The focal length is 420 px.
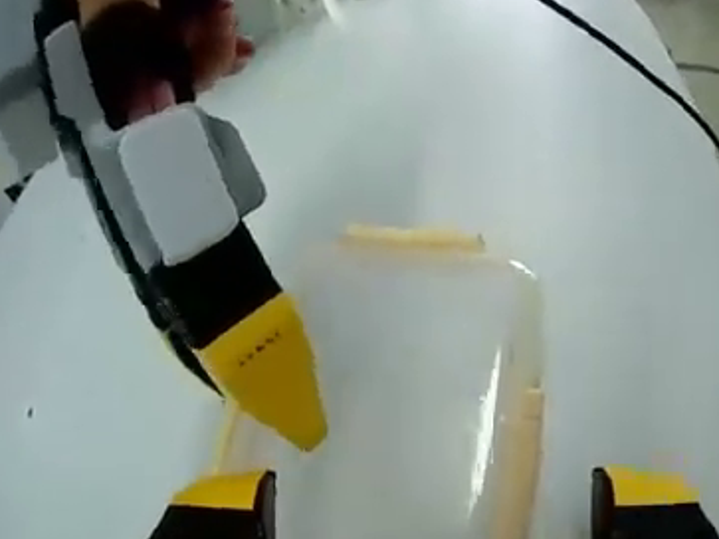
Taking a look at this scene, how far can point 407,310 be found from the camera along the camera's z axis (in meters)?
0.24

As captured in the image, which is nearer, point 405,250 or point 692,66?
point 405,250

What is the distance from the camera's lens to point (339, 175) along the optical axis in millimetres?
332

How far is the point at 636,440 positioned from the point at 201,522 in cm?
18.6

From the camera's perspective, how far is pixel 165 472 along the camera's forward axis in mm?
243

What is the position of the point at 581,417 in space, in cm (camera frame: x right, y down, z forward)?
(10.4, 7.2, 17.3)

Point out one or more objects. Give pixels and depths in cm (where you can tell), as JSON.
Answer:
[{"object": "black cable", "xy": [609, 40]}, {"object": "clear plastic container", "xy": [412, 393]}, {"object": "white table", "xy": [482, 96], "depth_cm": 33.2}, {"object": "yellow latch", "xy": [410, 238], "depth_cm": 27.1}]

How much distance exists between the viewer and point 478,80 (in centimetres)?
34.7

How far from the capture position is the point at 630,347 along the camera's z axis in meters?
0.18

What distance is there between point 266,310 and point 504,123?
0.28 m

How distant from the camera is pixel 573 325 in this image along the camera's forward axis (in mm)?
200

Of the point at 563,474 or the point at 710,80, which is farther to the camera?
the point at 710,80

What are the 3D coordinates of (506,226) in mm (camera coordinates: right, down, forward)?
(91, -27, 250)

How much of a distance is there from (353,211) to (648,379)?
223mm

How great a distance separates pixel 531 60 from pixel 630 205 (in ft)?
0.66

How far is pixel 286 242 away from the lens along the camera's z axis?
0.31 m

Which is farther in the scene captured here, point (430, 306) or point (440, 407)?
point (430, 306)

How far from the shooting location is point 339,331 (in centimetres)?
25.1
